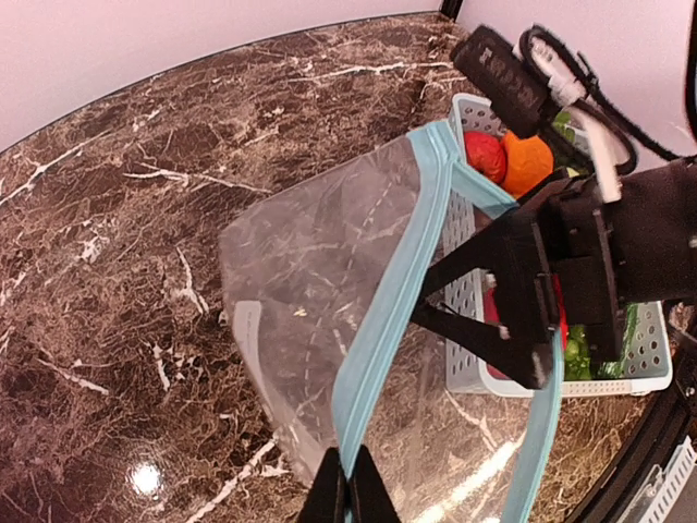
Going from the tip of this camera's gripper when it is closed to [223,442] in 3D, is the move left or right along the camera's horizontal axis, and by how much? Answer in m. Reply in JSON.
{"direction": "left", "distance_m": 0.090}

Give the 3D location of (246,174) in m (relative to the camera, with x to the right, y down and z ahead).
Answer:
(-0.095, -0.090, 0.369)

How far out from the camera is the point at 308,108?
427 millimetres

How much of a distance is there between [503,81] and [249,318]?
0.252 meters

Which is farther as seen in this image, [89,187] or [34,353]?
[89,187]

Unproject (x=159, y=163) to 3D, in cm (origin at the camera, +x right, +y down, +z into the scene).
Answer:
(-19.5, -10.7, 36.5)

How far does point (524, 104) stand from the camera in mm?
129

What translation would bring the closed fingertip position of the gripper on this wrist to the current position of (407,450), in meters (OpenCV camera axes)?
(0.052, 0.093, 0.173)

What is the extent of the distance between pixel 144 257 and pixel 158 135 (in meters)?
0.163

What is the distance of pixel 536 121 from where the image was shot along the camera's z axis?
0.424 ft

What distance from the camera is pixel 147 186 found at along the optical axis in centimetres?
35.0

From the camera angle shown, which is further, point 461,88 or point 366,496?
point 461,88

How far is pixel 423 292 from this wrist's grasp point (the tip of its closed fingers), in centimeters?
9.1

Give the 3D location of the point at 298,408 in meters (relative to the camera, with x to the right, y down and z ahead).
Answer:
(-0.030, 0.110, 0.268)

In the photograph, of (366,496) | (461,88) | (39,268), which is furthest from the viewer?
(461,88)

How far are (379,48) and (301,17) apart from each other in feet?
0.472

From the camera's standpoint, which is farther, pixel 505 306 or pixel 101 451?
pixel 101 451

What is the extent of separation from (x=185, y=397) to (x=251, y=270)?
121mm

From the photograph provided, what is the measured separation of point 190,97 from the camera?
0.419 metres

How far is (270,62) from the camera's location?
1.533ft

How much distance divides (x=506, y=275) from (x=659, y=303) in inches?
10.91

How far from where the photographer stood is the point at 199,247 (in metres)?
0.325

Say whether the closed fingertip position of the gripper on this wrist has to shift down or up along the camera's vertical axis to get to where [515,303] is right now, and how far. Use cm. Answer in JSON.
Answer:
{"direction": "up", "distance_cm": 4.0}

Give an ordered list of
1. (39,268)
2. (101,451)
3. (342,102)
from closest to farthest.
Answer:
(101,451)
(39,268)
(342,102)

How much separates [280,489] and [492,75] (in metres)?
0.290

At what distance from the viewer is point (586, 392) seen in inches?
8.42

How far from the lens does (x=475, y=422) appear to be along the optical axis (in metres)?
0.280
